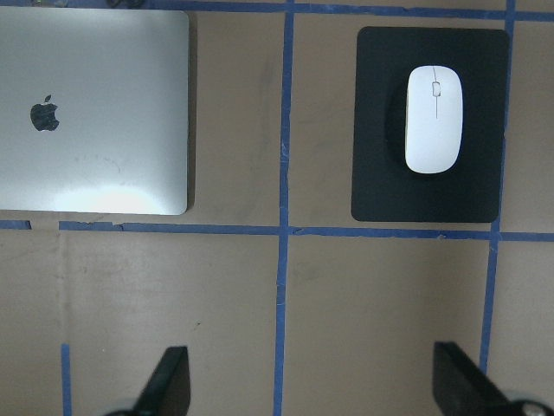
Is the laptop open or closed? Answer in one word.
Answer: Closed
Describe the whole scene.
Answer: A silver laptop with an Apple logo lies shut on a tan surface marked with a grid of blue lines. To its right, a white mouse rests on a black mat. The dark tips of a gripper show at the bottom of the photo.
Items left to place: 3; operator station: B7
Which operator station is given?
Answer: Station B7
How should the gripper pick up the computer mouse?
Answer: Grip it gently by its long sides and lift it straight up without pressing on the top.
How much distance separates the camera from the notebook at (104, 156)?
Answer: 432 mm.
